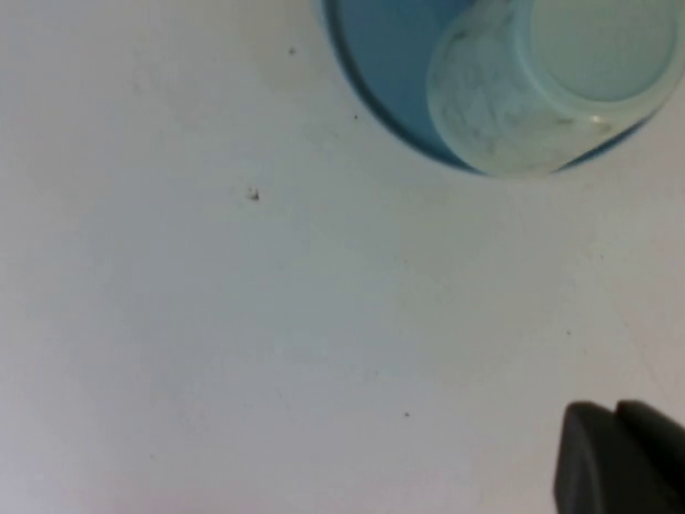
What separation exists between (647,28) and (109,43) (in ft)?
0.83

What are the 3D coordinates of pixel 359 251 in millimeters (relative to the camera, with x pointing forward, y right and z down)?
(349, 9, -3)

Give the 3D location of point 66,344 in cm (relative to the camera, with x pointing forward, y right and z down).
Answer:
(34.1, -14.1, 4.5)

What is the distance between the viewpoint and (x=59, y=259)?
341mm

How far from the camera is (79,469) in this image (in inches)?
13.53

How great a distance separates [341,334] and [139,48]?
0.18 meters

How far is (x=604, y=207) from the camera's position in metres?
0.35

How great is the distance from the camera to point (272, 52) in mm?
348

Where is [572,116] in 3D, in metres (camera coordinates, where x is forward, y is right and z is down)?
(0.208, 0.071, -0.043)

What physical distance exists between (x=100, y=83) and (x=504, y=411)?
26.9cm

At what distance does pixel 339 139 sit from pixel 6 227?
0.17 m

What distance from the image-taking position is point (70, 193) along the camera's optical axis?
34.1cm

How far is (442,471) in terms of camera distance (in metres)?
0.35

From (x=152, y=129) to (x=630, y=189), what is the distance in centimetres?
25.0

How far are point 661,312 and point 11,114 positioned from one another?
0.35 m

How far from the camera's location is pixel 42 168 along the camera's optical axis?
0.34 m

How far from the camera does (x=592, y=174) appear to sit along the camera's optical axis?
0.35m

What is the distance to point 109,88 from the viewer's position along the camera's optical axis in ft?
1.12
